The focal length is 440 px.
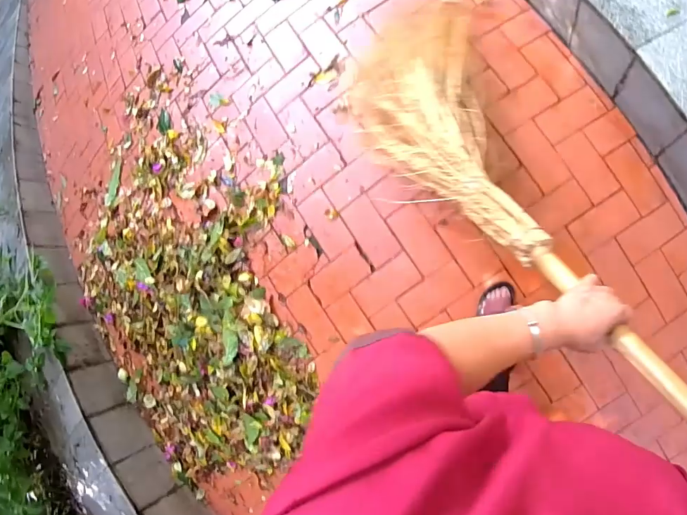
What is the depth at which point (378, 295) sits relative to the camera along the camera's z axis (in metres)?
1.19

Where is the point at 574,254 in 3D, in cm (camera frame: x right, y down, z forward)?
(58.9, -1.5, 100.6)

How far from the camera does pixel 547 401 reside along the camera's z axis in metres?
1.05

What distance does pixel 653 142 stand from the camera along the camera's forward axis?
89.2 cm

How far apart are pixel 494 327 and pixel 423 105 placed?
624 mm

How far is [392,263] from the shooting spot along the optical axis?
1.19 m

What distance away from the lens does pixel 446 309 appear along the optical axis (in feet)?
3.71

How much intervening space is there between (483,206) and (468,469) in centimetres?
50.6

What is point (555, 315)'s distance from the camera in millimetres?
404

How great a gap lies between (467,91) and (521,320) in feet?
2.30

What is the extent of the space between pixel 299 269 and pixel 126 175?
922 millimetres

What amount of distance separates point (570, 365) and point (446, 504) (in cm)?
104.5

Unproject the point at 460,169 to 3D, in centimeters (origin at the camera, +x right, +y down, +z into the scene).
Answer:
(19.6, -15.5, 71.9)

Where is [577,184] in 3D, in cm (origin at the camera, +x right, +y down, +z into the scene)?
(59.9, -20.5, 100.6)

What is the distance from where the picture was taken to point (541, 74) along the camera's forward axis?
40.90 inches

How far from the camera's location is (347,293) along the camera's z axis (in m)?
1.23

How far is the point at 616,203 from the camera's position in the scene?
38.11 inches

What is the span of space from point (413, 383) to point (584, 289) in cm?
30.2
